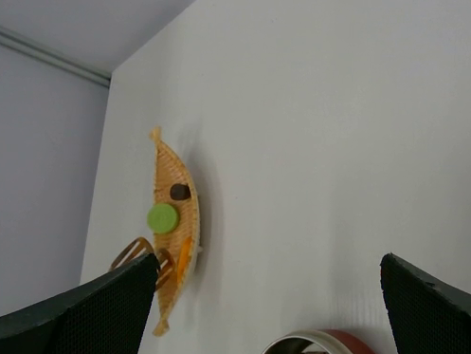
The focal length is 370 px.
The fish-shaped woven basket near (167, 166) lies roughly 42.8cm from the fingertips.
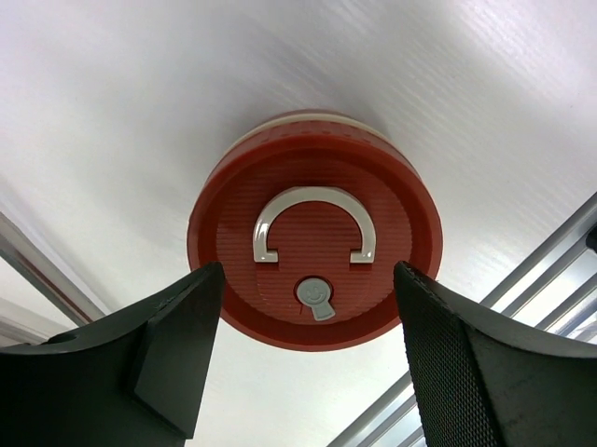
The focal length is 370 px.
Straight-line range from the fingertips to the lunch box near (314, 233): 1.8cm.
